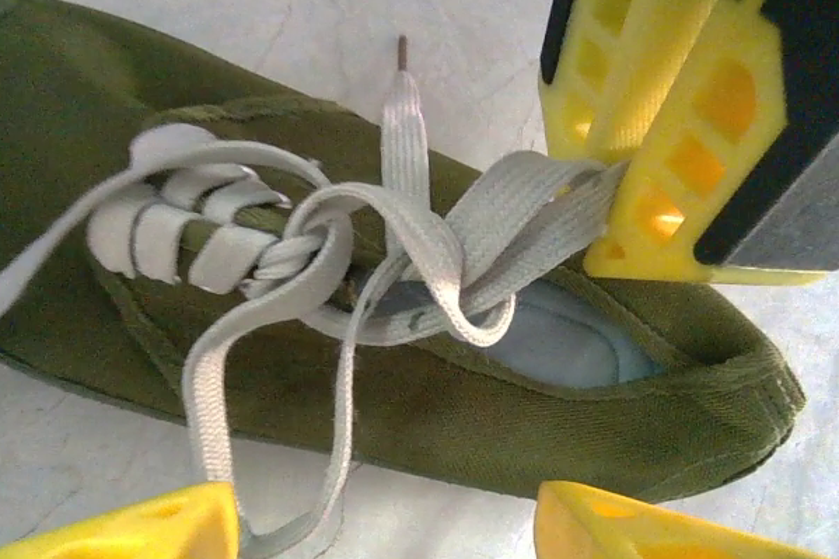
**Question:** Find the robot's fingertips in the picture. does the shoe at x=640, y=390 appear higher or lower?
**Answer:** In the picture, the shoe at x=640, y=390 appears higher than the robot's fingertips.

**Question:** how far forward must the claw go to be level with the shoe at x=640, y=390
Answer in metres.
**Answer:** It's 0.049 m.

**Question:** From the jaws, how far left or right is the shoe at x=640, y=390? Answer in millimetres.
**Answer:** 66 mm to the right.

